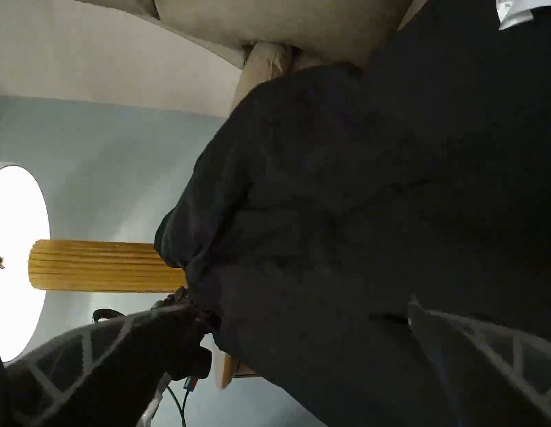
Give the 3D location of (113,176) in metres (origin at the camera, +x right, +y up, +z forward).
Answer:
(-0.626, 0.147, 1.298)

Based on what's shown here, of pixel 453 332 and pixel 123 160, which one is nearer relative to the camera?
pixel 453 332

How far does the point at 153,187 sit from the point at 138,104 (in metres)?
0.41

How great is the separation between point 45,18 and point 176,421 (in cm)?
139.0

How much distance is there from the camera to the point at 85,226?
1190 mm

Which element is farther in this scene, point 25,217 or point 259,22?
point 25,217

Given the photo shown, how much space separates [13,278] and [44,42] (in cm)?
86.6

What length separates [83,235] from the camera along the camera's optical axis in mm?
1175

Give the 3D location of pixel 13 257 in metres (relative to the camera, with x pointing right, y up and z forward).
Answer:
(-0.699, -0.115, 0.838)

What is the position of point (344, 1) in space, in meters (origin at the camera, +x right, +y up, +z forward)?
(0.086, 0.271, 0.407)

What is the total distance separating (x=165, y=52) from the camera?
3.999 ft

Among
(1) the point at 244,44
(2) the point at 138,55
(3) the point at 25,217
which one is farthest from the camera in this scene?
(2) the point at 138,55

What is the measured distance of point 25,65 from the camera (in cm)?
120.6

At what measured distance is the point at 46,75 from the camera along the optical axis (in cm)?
126.1

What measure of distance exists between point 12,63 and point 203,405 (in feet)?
4.73

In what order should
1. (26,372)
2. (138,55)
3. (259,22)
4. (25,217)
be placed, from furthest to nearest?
(138,55)
(25,217)
(259,22)
(26,372)

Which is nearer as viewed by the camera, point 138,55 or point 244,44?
point 244,44

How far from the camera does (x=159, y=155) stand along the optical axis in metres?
1.39

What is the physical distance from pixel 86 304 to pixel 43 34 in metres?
0.95

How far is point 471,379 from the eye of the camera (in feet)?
0.24

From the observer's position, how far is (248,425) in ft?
3.31

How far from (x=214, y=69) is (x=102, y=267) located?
35.22 inches

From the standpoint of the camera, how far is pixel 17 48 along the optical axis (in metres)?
1.13
